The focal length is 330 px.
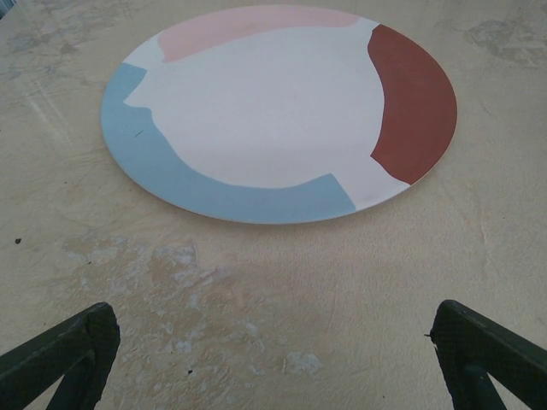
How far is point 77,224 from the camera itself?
7.29 inches

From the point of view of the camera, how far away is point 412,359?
0.459ft

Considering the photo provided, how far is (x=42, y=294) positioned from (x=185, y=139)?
0.12 metres

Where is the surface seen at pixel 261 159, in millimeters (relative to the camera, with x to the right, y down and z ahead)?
(-5, -27, 206)

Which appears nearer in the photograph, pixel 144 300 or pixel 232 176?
pixel 144 300

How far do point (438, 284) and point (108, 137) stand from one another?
0.704 feet

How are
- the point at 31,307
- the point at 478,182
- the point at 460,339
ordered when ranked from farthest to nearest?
the point at 478,182 → the point at 31,307 → the point at 460,339

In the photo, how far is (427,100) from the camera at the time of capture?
9.21 inches

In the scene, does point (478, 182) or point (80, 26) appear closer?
point (478, 182)

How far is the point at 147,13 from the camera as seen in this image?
33.9 centimetres

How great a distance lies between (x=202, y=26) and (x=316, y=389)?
303 mm

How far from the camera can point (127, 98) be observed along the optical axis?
0.24 meters

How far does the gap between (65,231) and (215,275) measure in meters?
0.09

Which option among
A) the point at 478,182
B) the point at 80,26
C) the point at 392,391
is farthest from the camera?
the point at 80,26

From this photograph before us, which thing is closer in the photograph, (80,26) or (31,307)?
(31,307)

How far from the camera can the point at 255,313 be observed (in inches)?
6.02

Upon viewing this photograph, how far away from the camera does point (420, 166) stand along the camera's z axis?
19.6 cm

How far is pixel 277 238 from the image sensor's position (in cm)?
17.6

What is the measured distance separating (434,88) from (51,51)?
1.077 feet

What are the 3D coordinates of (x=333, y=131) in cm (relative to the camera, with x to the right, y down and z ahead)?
(4.2, -4.7, 21.9)

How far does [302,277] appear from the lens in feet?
0.54

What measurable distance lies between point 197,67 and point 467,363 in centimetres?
26.2

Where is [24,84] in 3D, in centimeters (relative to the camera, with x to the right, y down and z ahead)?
(-20.0, -9.6, 26.9)
